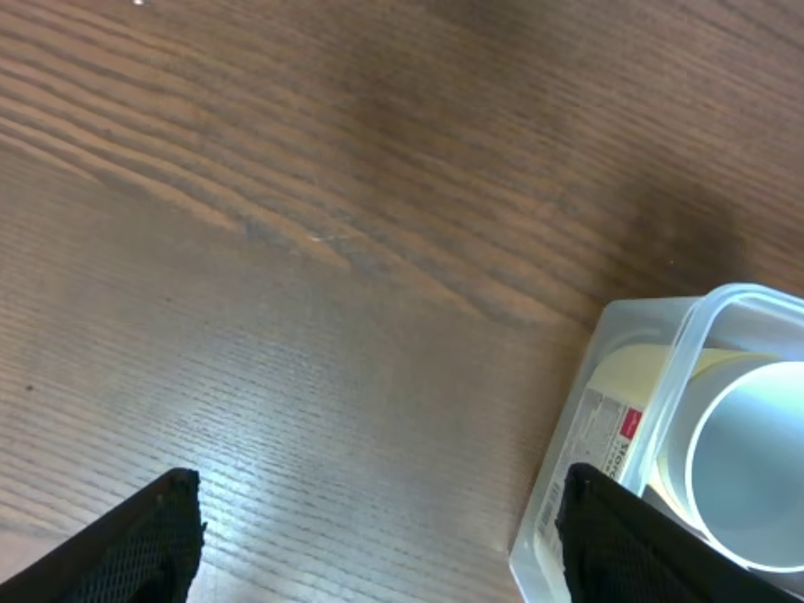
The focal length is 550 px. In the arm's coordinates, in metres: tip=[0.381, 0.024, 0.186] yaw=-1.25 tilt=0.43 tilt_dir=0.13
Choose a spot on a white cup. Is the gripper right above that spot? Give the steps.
White cup: at (776, 459)
Going straight down, the gripper lands at: (334, 354)
Error right in the image ≈ 0.186 m
Error up in the image ≈ -0.036 m
Image right, in the arm's axes = (cos(yaw), sin(yaw)) = (cos(-1.25), sin(-1.25)) = (0.315, -0.949)
Image up, in the arm's axes = (-sin(yaw), cos(yaw)) = (0.949, 0.315)
Move = error right × image right + error up × image up = 0.186 × (0.315, -0.949) + (-0.036) × (0.949, 0.315) = (0.024, -0.188) m
Goal = tip + move = (0.381, 0.024) + (0.024, -0.188) = (0.405, -0.164) m
Length of the move = √(0.024² + (-0.188)²) = 0.190 m
Lined up (within 0.02 m)? 0.190 ≥ 0.02, so no
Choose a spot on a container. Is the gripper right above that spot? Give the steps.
Container: at (746, 319)
Going straight down, the gripper lands at: (334, 354)
Error right in the image ≈ 0.160 m
Error up in the image ≈ 0.025 m
Image right, in the arm's axes = (cos(yaw), sin(yaw)) = (cos(-1.25), sin(-1.25)) = (0.315, -0.949)
Image up, in the arm's axes = (-sin(yaw), cos(yaw)) = (0.949, 0.315)
Move = error right × image right + error up × image up = 0.160 × (0.315, -0.949) + 0.025 × (0.949, 0.315) = (0.074, -0.144) m
Goal = tip + move = (0.381, 0.024) + (0.074, -0.144) = (0.455, -0.120) m
Length of the move = √(0.074² + (-0.144)²) = 0.162 m
Lined up (within 0.02 m)? 0.162 ≥ 0.02, so no
